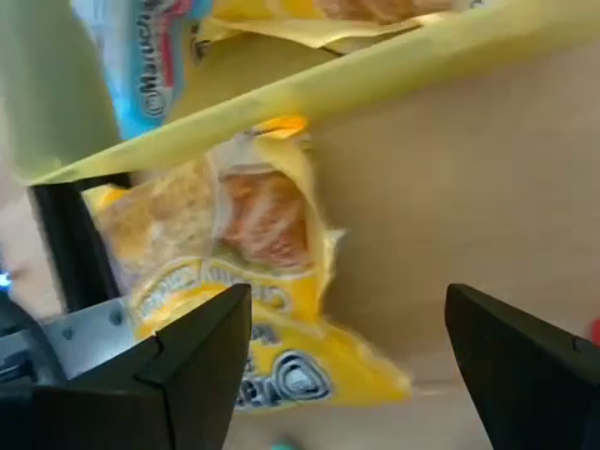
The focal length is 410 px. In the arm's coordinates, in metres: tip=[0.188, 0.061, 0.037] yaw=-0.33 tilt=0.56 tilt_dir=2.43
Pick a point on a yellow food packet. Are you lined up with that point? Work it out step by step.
Yellow food packet: at (249, 249)
Where the gripper would land: (413, 259)
Offset right in the picture ≈ -0.042 m
Offset up in the picture ≈ 0.009 m
Picture right, in the arm's axes = (cos(yaw), sin(yaw)) = (cos(-0.33), sin(-0.33)) = (0.946, -0.324)
Picture up, in the arm's axes = (-sin(yaw), cos(yaw)) = (0.324, 0.946)
Move = offset right × picture right + offset up × picture up = -0.042 × (0.946, -0.324) + 0.009 × (0.324, 0.946) = (-0.037, 0.022) m
Target = tip + move = (0.188, 0.061) + (-0.037, 0.022) = (0.151, 0.083) m
Distance to move = √((-0.037)² + 0.022²) = 0.043 m
Lined up (within 0.02 m)? 0.043 ≥ 0.02, so no
